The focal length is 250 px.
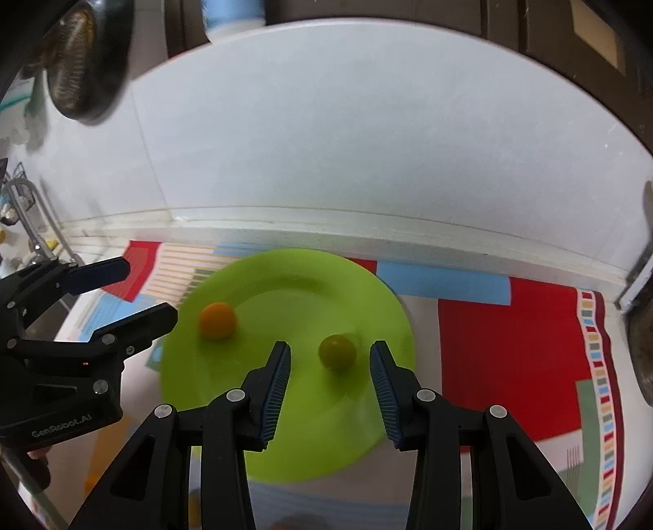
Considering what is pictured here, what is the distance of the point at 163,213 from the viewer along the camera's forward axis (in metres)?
0.285

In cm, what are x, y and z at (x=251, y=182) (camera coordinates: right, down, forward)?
(-8.1, -10.1, 23.6)

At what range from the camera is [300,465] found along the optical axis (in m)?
0.132

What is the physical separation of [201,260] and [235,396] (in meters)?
0.248

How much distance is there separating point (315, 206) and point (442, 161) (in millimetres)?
132

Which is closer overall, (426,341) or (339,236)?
(426,341)

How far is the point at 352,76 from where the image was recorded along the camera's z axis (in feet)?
0.481

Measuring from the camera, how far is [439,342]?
0.686 feet

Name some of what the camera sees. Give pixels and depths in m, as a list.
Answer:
- green fruit (337, 352): 0.181 m

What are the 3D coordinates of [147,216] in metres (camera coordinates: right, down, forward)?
(-0.270, -0.095, 0.291)

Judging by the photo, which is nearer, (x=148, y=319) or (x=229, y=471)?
(x=229, y=471)

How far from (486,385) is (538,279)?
0.158m

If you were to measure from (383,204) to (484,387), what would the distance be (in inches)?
7.67

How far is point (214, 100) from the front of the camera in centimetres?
16.9

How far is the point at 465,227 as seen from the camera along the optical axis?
22.9 centimetres

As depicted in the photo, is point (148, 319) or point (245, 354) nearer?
point (148, 319)

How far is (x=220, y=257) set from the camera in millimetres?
276

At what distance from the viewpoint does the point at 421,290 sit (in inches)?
9.55
